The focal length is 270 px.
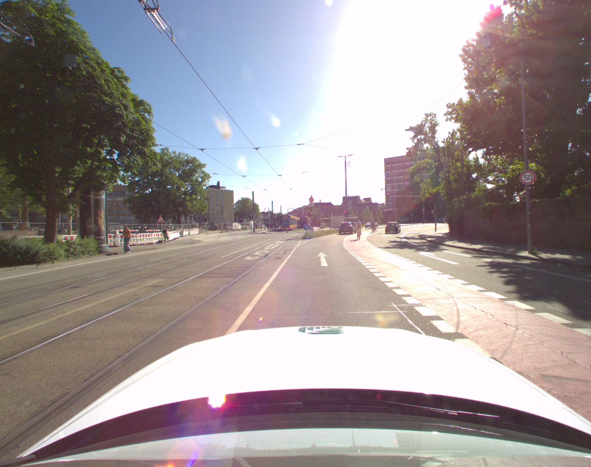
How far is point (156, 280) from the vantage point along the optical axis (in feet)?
27.0

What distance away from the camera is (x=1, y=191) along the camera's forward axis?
29093 mm

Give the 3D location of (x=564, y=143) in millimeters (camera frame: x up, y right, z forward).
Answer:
(5132, 15680, 14556)

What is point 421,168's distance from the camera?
3606cm

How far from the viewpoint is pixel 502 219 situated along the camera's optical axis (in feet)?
53.0

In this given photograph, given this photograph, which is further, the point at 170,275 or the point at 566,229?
the point at 566,229

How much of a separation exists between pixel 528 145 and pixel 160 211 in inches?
2699

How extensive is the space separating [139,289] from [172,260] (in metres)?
6.32

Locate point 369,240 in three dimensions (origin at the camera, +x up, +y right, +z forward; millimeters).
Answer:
(-608, 6414, 23019)

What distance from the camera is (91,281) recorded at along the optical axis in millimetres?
8514

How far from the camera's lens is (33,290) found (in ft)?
24.6

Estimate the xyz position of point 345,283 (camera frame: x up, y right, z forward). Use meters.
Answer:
(-1.25, 1.31, 6.99)

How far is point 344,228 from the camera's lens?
113 ft

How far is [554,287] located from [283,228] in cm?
5185

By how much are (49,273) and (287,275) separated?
8830 millimetres

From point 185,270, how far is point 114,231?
18.9 m

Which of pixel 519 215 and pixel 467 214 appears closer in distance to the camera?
pixel 519 215

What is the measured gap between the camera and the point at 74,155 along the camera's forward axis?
14195mm

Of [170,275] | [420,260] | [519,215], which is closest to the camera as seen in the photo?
[170,275]

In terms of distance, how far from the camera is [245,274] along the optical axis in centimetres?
872

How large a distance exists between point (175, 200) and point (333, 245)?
57503 millimetres

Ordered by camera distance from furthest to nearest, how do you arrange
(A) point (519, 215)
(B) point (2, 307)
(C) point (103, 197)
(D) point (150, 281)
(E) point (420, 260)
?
(C) point (103, 197), (A) point (519, 215), (E) point (420, 260), (D) point (150, 281), (B) point (2, 307)

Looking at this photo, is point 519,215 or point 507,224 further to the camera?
point 507,224
